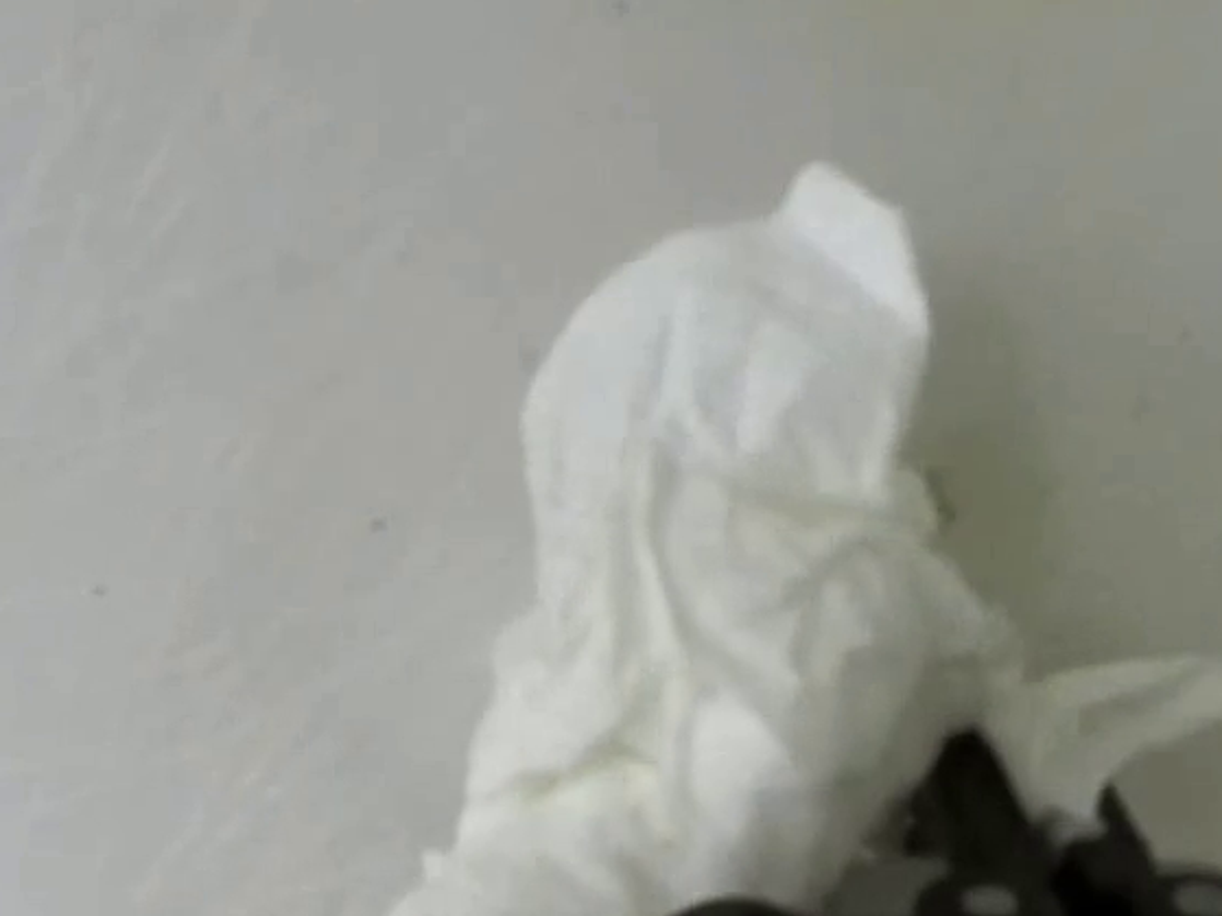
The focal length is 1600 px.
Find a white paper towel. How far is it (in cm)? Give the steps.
Pixel: (755, 650)
Endpoints: (551, 356), (825, 896)
Apparent span = sqrt((825 - 551)**2 + (896 - 356)**2) = 606 px
Actual span ~ 5.8 cm
Depth = focal length * actual span / apparent span = 1600 * 5.8 / 606 = 15.3 cm
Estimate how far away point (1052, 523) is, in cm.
17.6
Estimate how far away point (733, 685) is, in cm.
14.9
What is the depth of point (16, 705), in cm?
17.7
